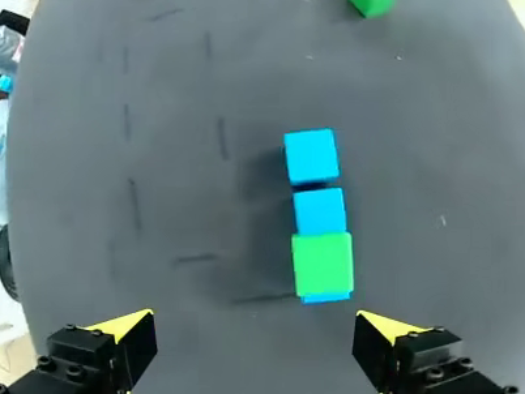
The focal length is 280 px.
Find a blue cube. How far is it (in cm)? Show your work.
Pixel: (311, 149)
Edge pixels: (308, 131), (314, 182)
Size in the image = √((314 - 308)² + (182 - 131)²) = 51 px
Real size ≈ 3.2 cm
Distance from the camera = focal length · real size / size in the image = 280 · 3.2 / 51 = 17.6 cm
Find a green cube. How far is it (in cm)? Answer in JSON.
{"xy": [323, 257], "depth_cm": 13.4}
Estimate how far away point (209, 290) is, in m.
0.20
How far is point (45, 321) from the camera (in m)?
0.23
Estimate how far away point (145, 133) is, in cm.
21.0
